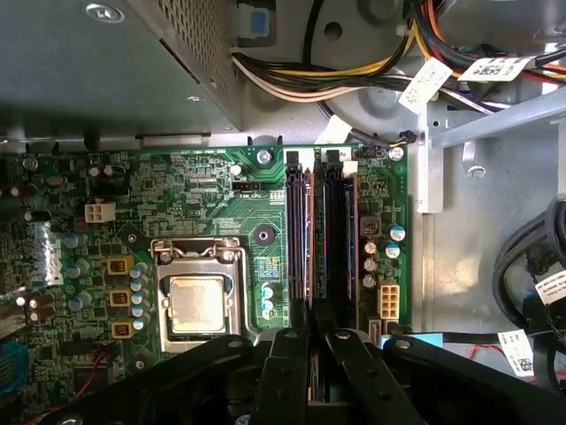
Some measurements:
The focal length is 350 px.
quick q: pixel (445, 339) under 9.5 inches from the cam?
yes

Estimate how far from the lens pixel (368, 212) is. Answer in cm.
Seen from the camera, pixel (368, 212) lies at a depth of 19.2 centimetres.

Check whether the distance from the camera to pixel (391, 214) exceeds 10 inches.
no

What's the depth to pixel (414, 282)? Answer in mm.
From the viewpoint of this photo, pixel (414, 282) is 208 millimetres away.

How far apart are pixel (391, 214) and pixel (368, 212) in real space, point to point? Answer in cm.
Straight-line distance, pixel (391, 214) to pixel (368, 212): 1.3 centimetres.

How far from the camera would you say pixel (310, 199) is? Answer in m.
The distance from the camera to pixel (310, 199) is 0.173 metres.

